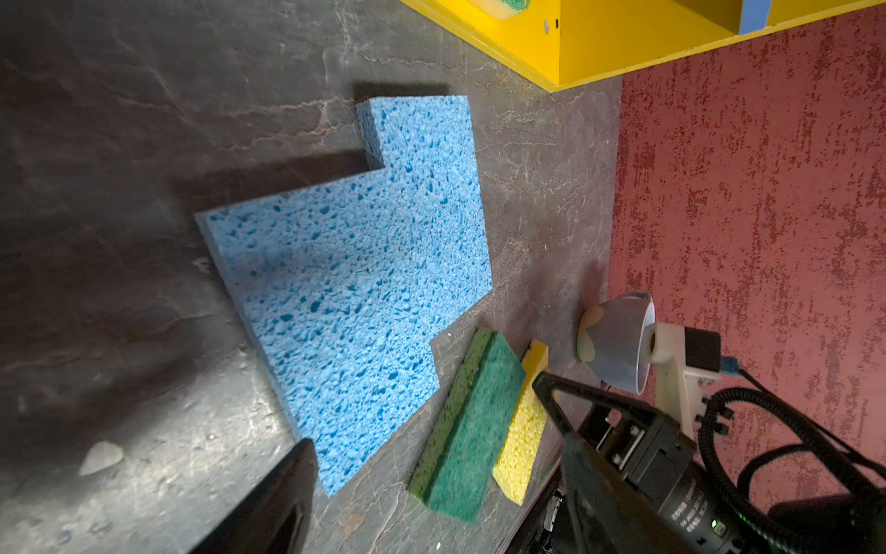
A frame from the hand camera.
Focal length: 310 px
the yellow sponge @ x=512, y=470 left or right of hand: right
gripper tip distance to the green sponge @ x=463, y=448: 0.13 m
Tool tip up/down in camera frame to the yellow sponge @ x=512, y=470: down
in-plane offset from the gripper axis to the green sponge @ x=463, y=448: right 0.02 m and down 0.11 m
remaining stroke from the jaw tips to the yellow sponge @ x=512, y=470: 0.11 m
